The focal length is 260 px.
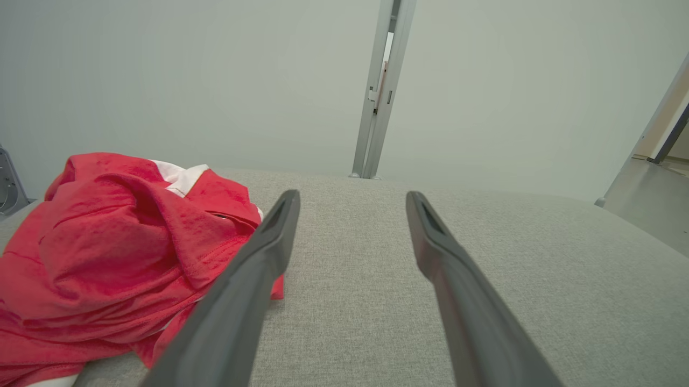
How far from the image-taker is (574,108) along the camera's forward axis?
80.2cm

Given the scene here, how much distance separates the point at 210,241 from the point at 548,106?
0.980 metres

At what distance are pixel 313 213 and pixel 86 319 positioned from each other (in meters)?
0.240

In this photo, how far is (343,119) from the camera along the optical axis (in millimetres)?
745

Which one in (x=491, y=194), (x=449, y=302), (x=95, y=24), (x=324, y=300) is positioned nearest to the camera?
(x=449, y=302)

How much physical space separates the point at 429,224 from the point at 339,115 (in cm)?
68.5

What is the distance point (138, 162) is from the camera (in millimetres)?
258

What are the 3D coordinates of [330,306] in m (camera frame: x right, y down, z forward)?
(-0.012, 0.111, 0.237)

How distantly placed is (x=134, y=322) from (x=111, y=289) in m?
0.027

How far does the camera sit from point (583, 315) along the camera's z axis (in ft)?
0.884

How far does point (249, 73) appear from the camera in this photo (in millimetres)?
664

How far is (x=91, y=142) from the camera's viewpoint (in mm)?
693

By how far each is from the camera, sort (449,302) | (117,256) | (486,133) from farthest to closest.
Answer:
1. (486,133)
2. (117,256)
3. (449,302)

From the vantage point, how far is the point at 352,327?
22.2 centimetres

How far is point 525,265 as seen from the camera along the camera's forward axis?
1.070ft

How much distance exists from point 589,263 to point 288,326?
41.4 centimetres

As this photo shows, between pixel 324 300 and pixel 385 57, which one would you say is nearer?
pixel 324 300

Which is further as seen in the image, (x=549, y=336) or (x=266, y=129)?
(x=266, y=129)

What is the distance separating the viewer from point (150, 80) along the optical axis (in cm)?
64.4

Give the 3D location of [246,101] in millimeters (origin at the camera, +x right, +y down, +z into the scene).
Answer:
(-257, -218, 695)

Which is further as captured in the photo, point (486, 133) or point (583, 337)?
point (486, 133)

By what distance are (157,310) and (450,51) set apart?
78.7cm

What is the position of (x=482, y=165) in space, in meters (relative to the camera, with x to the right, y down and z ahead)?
(0.452, -0.059, 0.857)
